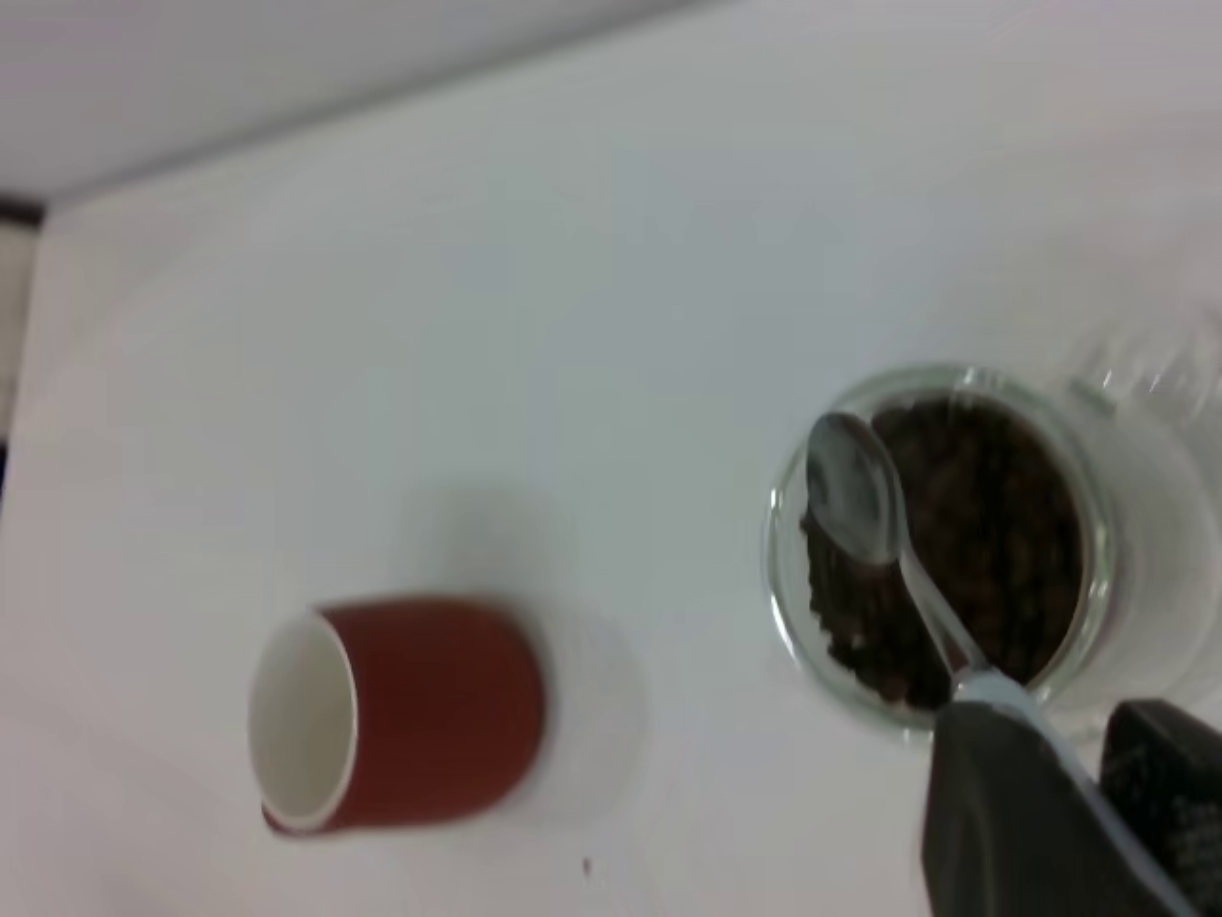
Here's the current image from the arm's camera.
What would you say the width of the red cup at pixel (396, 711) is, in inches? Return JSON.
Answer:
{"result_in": 4.4}
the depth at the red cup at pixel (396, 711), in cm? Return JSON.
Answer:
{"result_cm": 40.2}
